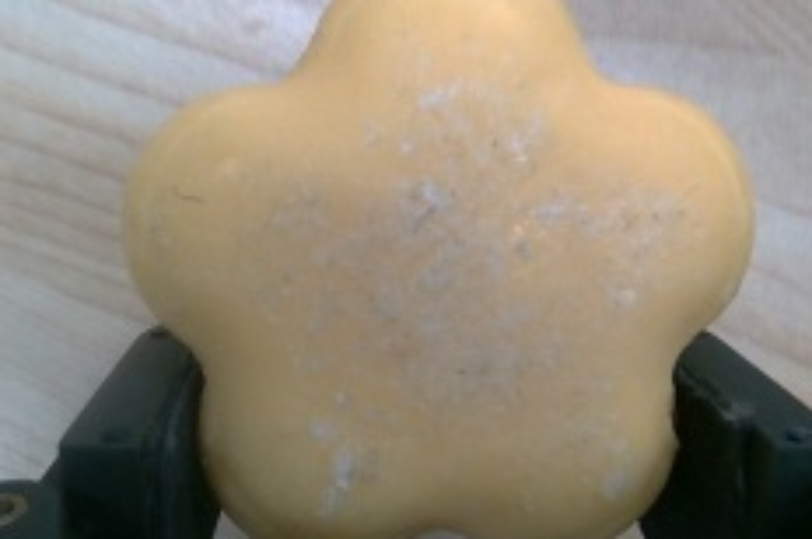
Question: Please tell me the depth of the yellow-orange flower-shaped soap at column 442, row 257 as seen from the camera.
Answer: It's roughly 6.6cm from the lens.

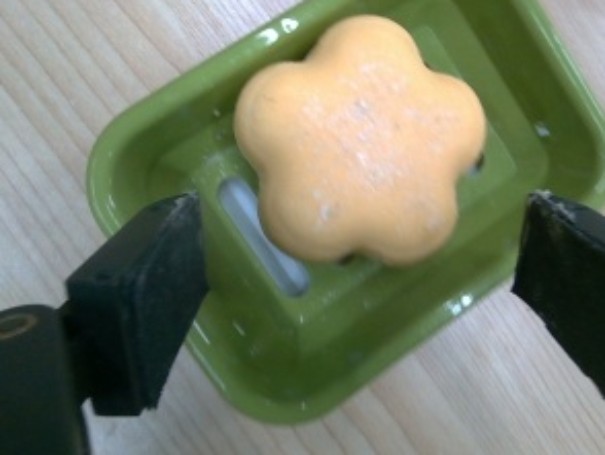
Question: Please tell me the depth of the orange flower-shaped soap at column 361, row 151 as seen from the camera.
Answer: It's roughly 10.3cm from the lens.

